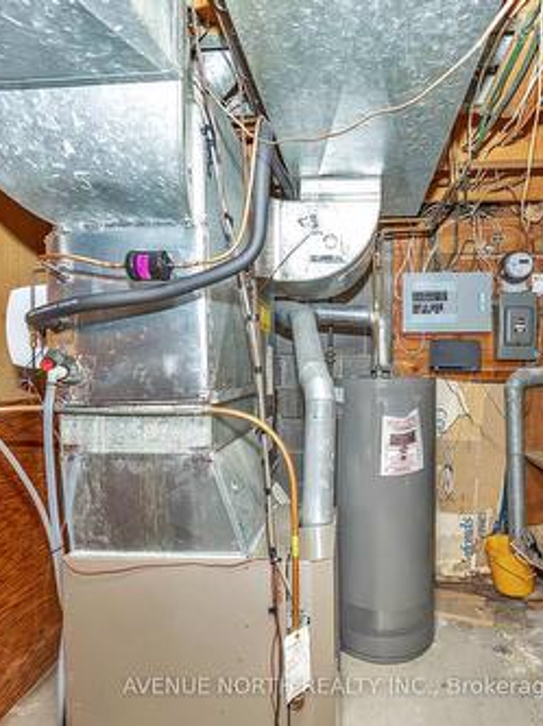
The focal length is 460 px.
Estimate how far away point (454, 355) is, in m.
2.75
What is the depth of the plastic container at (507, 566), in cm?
236.5
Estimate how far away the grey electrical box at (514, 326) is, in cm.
270.9
